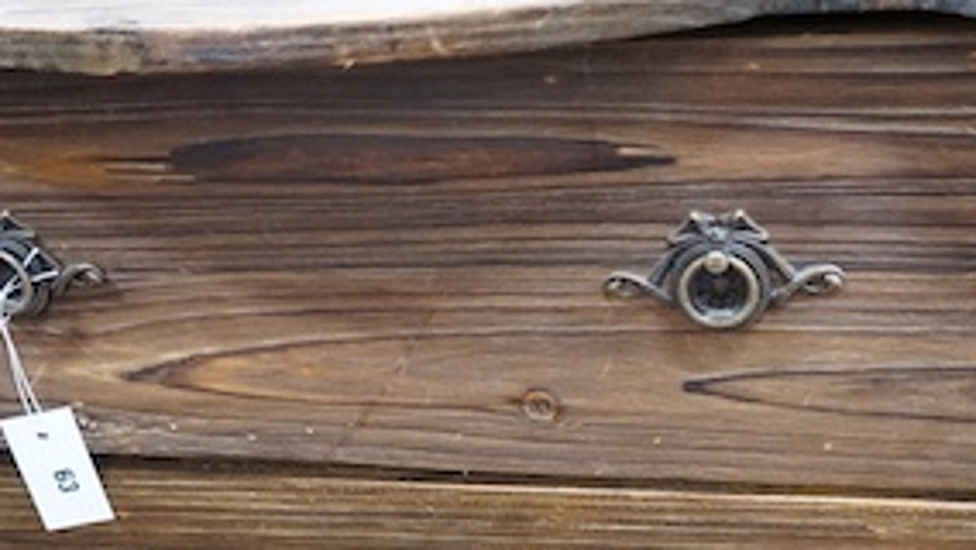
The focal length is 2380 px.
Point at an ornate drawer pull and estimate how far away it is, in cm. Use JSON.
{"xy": [726, 273], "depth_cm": 115.9}
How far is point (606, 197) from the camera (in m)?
1.15
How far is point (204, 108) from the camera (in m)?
1.16
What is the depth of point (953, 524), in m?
1.23
